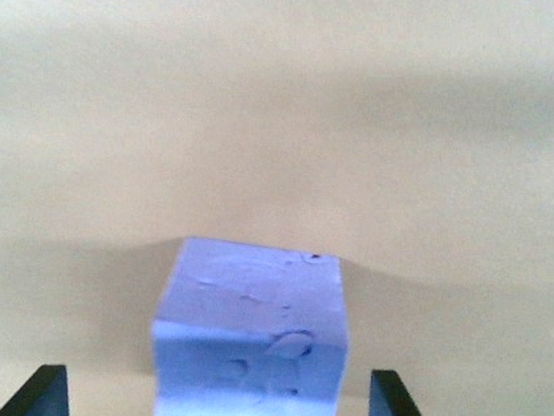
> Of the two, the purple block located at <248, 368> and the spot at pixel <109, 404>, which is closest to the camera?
The purple block located at <248, 368>.
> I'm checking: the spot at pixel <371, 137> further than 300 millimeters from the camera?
No.
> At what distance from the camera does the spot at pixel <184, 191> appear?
Roughly 198 millimeters.
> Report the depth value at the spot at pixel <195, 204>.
Roughly 200 millimeters.
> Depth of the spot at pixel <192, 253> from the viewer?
Roughly 194 millimeters.
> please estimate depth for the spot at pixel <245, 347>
Roughly 156 millimeters.
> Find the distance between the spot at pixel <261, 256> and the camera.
Roughly 200 millimeters.
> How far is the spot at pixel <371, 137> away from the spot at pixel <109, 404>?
Roughly 181 millimeters.
